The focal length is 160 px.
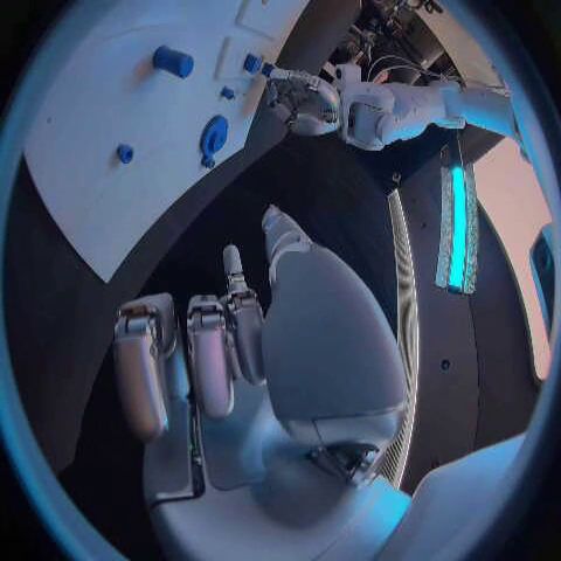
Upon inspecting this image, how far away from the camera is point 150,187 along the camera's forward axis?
16.0 centimetres

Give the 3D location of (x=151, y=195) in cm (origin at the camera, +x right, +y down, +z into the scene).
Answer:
(-17.8, -9.7, 17.2)

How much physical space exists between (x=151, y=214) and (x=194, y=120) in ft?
0.427

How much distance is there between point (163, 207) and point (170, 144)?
0.094m

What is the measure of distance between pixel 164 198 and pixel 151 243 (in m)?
0.088

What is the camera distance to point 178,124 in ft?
0.456

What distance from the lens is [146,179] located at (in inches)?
5.74

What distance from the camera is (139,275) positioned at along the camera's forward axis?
0.246m

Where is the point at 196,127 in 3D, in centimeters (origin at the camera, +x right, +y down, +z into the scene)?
(-11.7, -18.1, 17.4)

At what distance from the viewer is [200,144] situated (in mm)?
207

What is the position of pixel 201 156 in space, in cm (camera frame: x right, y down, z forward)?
(-13.3, -17.9, 23.2)

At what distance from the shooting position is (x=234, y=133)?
0.926 ft

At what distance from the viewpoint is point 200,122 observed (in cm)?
17.2

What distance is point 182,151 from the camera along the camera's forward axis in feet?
0.594

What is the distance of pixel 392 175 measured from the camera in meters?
2.025
